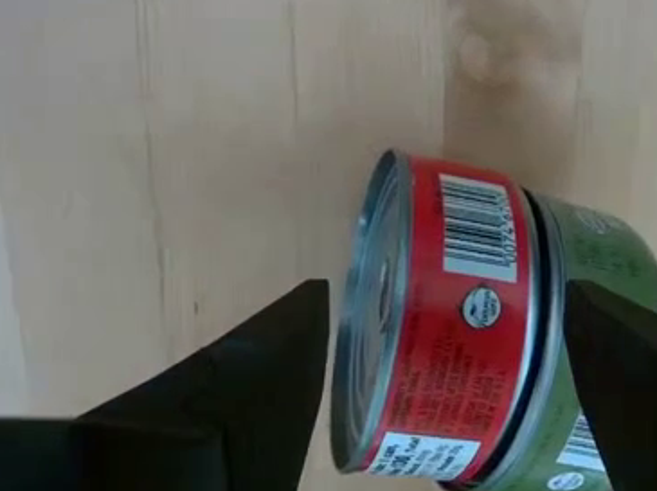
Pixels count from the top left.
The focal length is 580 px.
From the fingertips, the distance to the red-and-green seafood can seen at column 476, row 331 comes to 1.1 cm.
